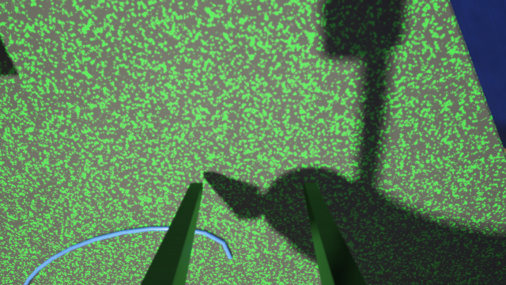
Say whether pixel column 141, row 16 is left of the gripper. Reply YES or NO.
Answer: YES
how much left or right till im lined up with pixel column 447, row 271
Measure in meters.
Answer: About 0.151 m right.
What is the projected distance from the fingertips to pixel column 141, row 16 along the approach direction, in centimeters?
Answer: 1.8 cm ahead.
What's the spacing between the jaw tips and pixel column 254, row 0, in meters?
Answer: Approximately 0.102 m.
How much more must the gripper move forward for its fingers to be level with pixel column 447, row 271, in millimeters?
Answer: 7 mm.
